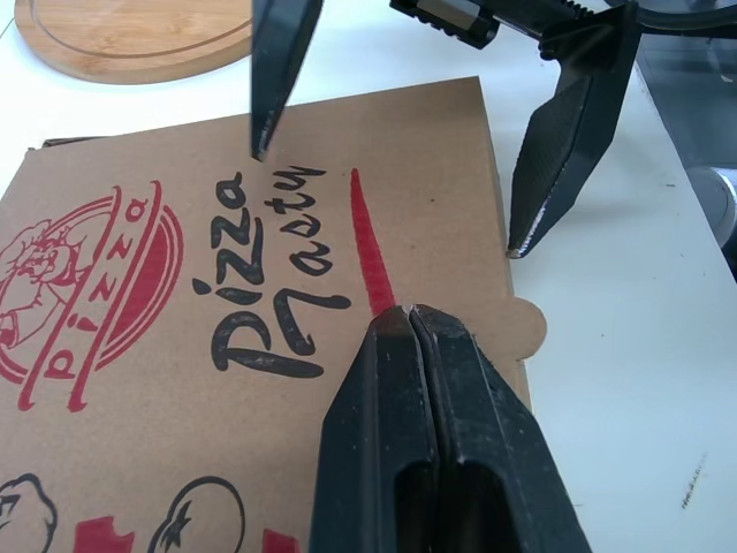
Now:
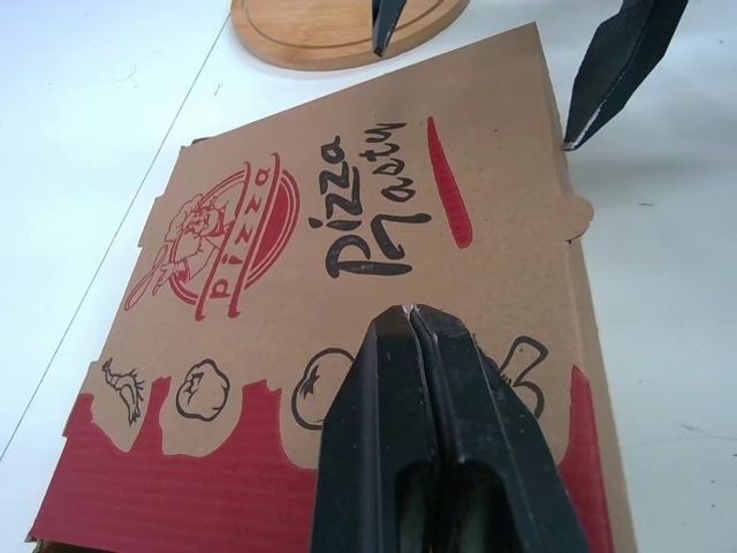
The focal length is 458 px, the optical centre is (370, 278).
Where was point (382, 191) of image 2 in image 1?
[291, 257]
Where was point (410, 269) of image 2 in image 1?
[321, 371]
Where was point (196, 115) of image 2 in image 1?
[60, 105]
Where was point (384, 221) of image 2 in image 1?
[290, 299]
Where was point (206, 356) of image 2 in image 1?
[28, 469]
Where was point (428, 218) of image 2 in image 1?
[347, 303]
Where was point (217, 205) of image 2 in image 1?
[69, 240]
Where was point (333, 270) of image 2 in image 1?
[220, 359]
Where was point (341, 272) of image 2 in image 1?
[231, 363]
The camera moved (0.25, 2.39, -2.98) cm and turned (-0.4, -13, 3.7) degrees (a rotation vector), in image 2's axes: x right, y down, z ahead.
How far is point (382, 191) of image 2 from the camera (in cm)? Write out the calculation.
Same point in image 1: (291, 257)
Lens distortion: small
With the camera's turn undone = (291, 257) rotated by (0.4, 13, -3.7) degrees = (394, 256)
Shift in y = 256 − 191 = 65 px
Pixels from centre = 256 − 278 = -22 px
Depth = (focal length × move down − pixels from centre × move ahead) / shift = (458 × 2.39 − (-22) × (-2.98)) / 65 = (1094.62 − 65.56) / 65 = 1029.06 / 65 = 15.8 cm
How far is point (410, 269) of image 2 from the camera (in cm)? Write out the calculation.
Same point in image 1: (321, 371)
Lens distortion: small
With the camera's turn undone = (321, 371) rotated by (0.4, 13, -3.7) degrees = (431, 368)
Shift in y = 368 − 269 = 99 px
Pixels from centre = 368 − 278 = 90 px
Depth = (focal length × move down − pixels from centre × move ahead) / shift = (458 × 2.39 − 90 × (-2.98)) / 99 = (1094.62 − (-268.2)) / 99 = 1362.82 / 99 = 13.8 cm
